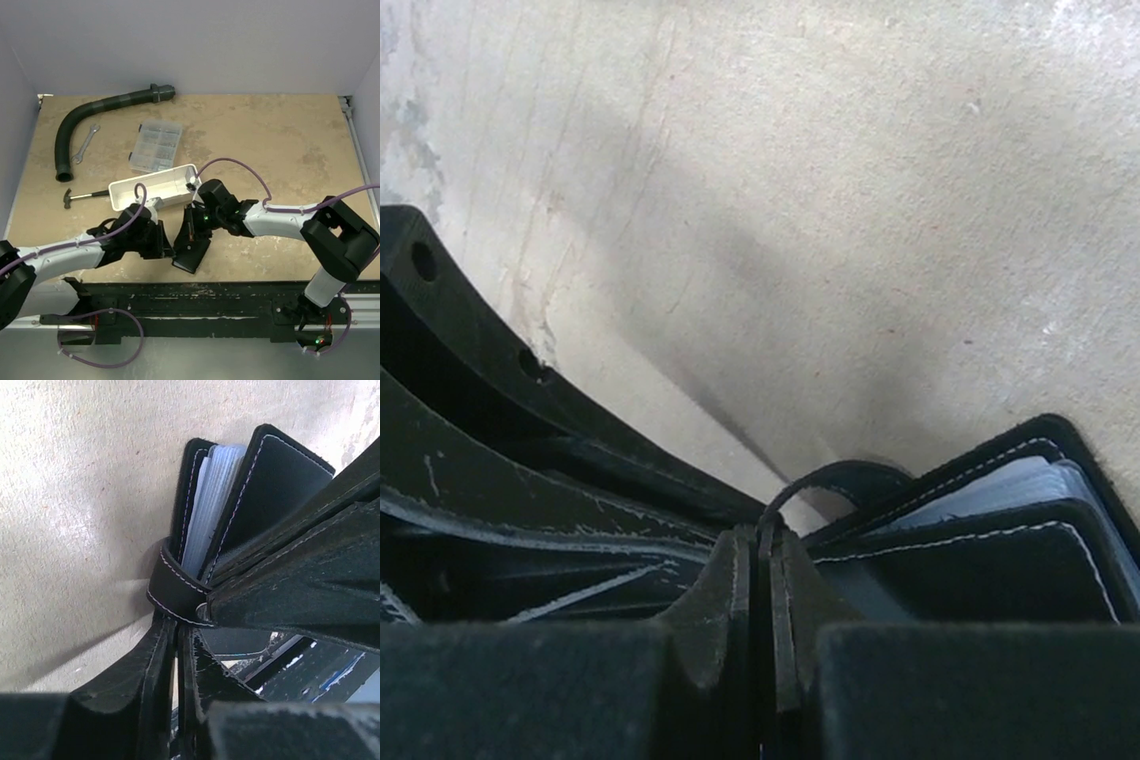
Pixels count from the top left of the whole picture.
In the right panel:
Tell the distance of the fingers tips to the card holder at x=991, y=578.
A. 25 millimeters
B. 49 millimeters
B. 49 millimeters
